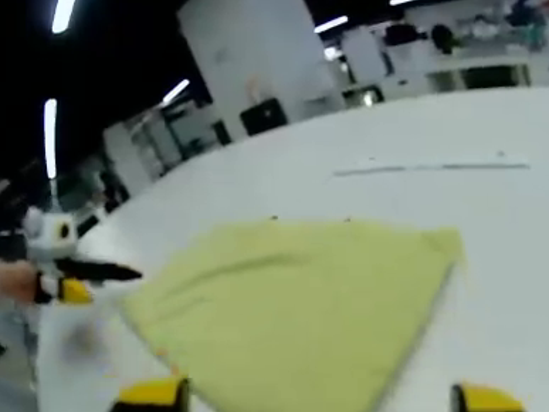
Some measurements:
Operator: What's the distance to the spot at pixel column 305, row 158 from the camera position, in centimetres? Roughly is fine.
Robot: ~66 cm
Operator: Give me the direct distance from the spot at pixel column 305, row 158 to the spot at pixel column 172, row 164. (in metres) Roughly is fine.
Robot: ~5.71 m
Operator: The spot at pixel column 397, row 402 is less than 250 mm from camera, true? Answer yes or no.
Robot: yes
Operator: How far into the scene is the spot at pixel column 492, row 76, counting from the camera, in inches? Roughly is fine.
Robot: ~87 in
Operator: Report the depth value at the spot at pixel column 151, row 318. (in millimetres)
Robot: ~310 mm
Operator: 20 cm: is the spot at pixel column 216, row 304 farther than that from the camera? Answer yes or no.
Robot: yes
